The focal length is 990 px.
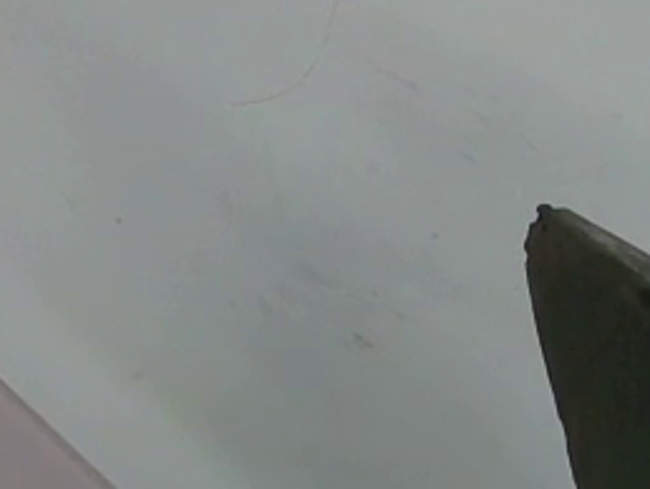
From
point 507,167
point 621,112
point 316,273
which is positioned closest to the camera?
point 621,112

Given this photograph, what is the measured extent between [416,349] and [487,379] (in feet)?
0.094

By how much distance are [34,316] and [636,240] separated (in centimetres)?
30.5

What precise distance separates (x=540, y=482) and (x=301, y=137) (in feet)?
0.497

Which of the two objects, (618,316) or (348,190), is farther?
(348,190)

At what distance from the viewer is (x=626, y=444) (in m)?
0.118

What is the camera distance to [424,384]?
1.258 feet

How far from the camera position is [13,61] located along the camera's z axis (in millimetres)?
446

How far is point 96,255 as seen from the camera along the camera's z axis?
45.9cm

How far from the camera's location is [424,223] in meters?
0.359

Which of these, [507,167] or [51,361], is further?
[51,361]

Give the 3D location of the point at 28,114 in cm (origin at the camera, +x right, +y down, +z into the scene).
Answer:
(-14.0, -6.1, 45.2)

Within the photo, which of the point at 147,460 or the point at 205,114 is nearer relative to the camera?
the point at 205,114

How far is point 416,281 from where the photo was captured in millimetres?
370

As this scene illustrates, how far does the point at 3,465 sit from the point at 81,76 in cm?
24.6

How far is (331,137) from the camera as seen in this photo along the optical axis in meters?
0.368

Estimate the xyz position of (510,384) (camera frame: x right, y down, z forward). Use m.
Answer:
(0.065, 0.048, 0.364)

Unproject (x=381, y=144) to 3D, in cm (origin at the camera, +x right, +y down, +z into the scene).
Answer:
(2.0, -3.7, 35.8)

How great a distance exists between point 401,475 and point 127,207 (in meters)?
0.161

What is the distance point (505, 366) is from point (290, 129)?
0.381 feet

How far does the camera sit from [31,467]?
55.9 centimetres

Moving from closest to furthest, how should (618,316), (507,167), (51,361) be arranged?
(618,316)
(507,167)
(51,361)

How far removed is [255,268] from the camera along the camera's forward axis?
409mm
